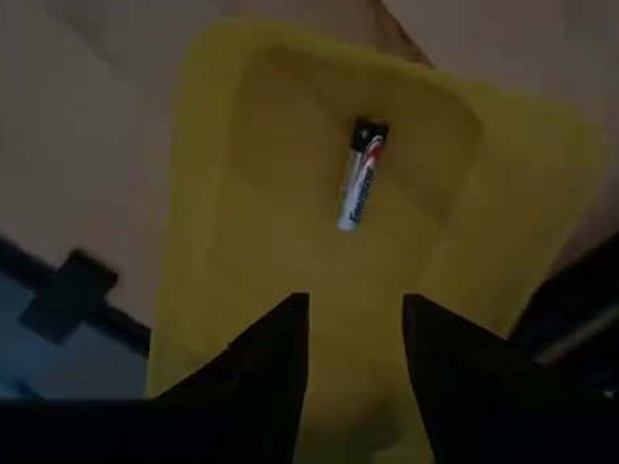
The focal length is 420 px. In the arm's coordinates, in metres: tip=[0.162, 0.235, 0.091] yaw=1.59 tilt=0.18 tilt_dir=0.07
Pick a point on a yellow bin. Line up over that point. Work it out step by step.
Yellow bin: pixel (288, 245)
Where the gripper would land: (339, 169)
Offset right in the picture ≈ -0.025 m
Offset up in the picture ≈ -0.040 m
Picture right, in the arm's axes = (cos(yaw), sin(yaw)) = (cos(1.59), sin(1.59)) = (-0.019, 1.000)
Picture up, in the arm's axes = (-sin(yaw), cos(yaw)) = (-1.000, -0.019)
Move = offset right × picture right + offset up × picture up = -0.025 × (-0.019, 1.000) + (-0.040) × (-1.000, -0.019) = (0.040, -0.024) m
Target = tip + move = (0.162, 0.235) + (0.040, -0.024) = (0.202, 0.211) m
Length of the move = √(0.040² + (-0.024)²) = 0.047 m
Lined up before moving (within 0.02 m)? 0.047 ≥ 0.02, so no
